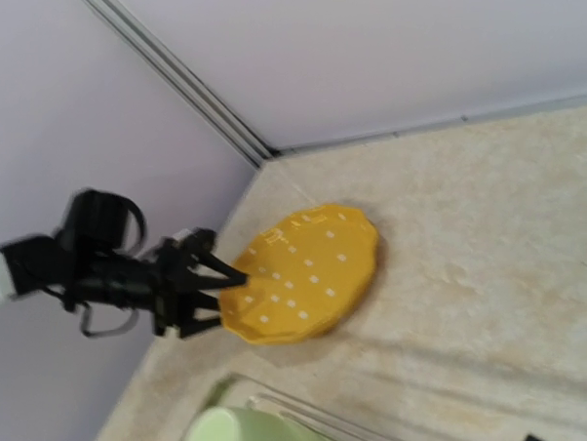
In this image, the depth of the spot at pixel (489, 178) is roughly 48.0 centimetres.
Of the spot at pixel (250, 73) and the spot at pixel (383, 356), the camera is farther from the spot at pixel (250, 73).
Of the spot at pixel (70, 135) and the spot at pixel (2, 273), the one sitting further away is the spot at pixel (70, 135).
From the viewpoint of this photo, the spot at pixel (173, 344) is 67.4 centimetres away.
